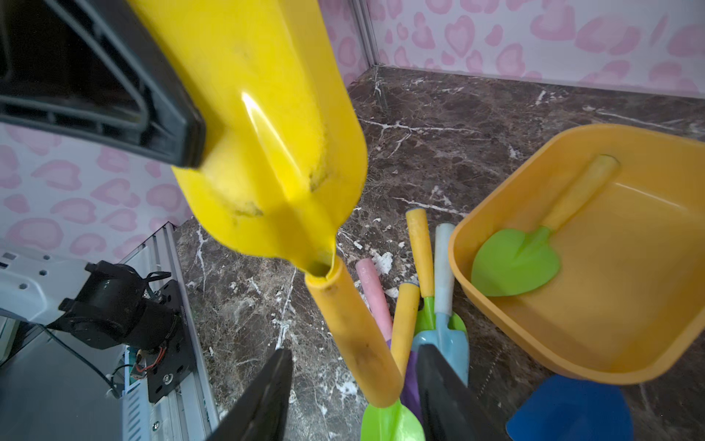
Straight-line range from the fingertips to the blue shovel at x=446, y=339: nineteen centimetres.
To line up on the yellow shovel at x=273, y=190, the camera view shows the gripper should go up.
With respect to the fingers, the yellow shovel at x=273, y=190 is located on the left.
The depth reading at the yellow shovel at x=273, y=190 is eight centimetres.
